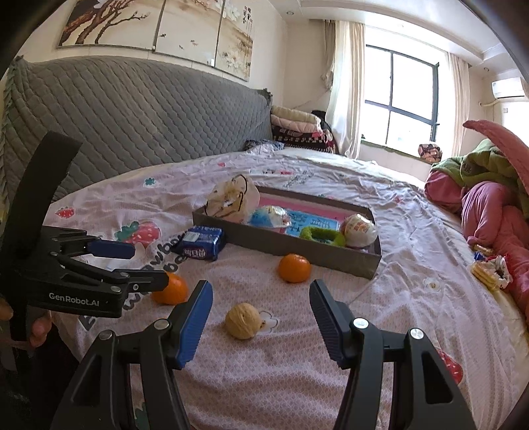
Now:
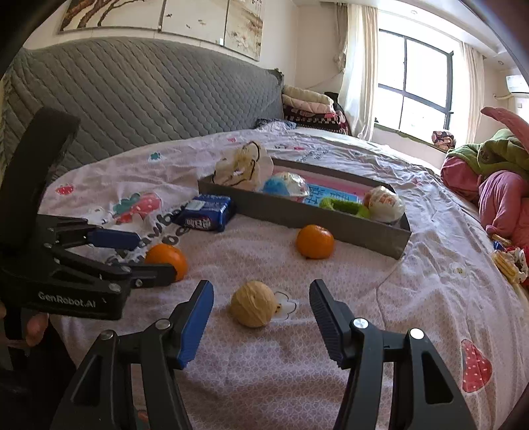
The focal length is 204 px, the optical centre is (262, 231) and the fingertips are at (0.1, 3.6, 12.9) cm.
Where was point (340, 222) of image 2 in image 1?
[317, 249]
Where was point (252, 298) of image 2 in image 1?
[242, 316]
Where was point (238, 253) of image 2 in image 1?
[229, 279]
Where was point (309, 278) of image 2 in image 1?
[289, 298]
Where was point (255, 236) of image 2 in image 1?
[244, 265]
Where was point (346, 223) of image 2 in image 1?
[322, 250]
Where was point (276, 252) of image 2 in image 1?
[261, 278]
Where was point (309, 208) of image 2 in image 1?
[290, 238]
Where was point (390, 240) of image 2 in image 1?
[362, 263]
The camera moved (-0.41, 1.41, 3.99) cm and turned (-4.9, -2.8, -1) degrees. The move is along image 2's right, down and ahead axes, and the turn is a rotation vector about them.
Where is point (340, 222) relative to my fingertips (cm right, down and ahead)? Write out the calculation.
In image 1: (317, 249)
Lens distortion: too large to triangulate
Depth by eye ≈ 22.2 cm
Right of the camera ≈ 8.9 cm
Down from the camera ≈ -1.1 cm
From the fingertips = (right, down, depth) - fingertips = (8.9, -1.1, 22.2) - (0.1, 3.6, 12.9) = (8.8, -4.7, 9.3) cm
If I closed now, would that point be between the fingertips? no
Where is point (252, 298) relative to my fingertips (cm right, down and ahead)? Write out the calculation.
In image 1: (242, 316)
Lens distortion: small
Without the rotation = (242, 316) rotated by (4.9, 2.8, 1) degrees = (251, 296)
Shift in y = 296 - 298 = -2 px, too small to triangulate
Depth by eye ≈ 13.3 cm
Right of the camera = (x - centre x) × depth / focal length = (252 - 262) × 13.3 / 204 = -0.7 cm
Down from the camera = (y - centre y) × depth / focal length = (298 - 231) × 13.3 / 204 = 4.4 cm
From the fingertips = (right, down, depth) - fingertips = (-0.7, 4.4, 13.3) - (0.1, 3.6, 12.9) = (-0.8, 0.8, 0.4) cm
If I closed now, would that point be between the fingertips? yes
